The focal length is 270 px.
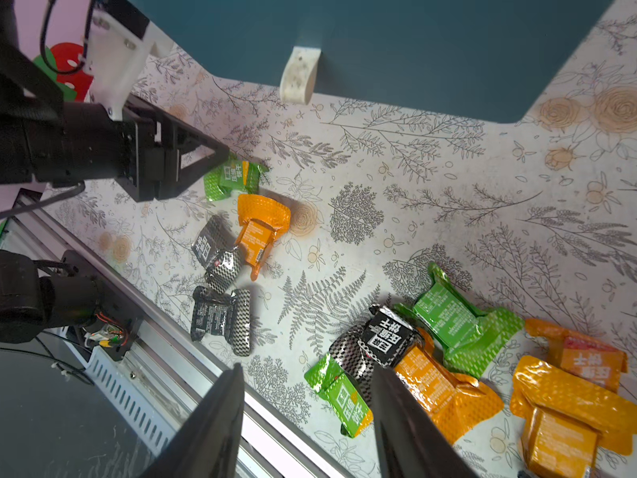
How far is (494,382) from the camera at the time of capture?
0.234 metres

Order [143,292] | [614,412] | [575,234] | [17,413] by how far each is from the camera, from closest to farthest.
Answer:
[614,412] → [575,234] → [143,292] → [17,413]

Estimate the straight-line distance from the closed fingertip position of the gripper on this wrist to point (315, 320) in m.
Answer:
0.193

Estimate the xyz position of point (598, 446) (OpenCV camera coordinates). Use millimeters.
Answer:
(191, 133, 198)

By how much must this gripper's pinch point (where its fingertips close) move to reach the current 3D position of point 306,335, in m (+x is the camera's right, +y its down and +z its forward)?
(-0.009, 0.046, 0.191)

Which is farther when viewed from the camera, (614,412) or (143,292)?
(143,292)

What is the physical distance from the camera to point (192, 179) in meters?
0.243

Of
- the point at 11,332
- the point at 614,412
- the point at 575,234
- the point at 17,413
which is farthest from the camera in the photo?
the point at 17,413

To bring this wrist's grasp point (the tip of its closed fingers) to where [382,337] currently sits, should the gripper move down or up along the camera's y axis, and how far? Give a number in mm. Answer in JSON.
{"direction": "down", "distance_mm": 31}

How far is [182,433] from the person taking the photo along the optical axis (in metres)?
0.065

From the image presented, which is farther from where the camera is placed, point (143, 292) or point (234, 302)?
point (143, 292)

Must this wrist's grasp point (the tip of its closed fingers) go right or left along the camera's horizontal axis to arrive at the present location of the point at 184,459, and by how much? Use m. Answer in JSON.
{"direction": "left", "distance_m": 0.025}

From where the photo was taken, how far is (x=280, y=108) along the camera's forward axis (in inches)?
13.30

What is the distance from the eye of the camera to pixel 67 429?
0.365m

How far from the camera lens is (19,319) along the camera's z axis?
0.841 ft

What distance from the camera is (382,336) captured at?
0.786 feet

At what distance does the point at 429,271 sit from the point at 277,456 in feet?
0.761

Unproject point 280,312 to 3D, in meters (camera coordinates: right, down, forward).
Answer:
(-0.043, 0.076, 0.299)

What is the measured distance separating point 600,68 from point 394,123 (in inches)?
6.68

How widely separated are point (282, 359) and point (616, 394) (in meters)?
0.258

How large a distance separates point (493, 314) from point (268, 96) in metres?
0.330

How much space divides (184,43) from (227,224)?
0.681 feet

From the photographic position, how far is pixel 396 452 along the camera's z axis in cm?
7.8

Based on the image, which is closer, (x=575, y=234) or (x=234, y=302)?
(x=575, y=234)

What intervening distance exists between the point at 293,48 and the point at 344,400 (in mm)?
255

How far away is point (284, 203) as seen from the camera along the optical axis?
31.7 cm

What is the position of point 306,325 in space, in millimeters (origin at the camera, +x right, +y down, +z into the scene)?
(-14, 86, 288)
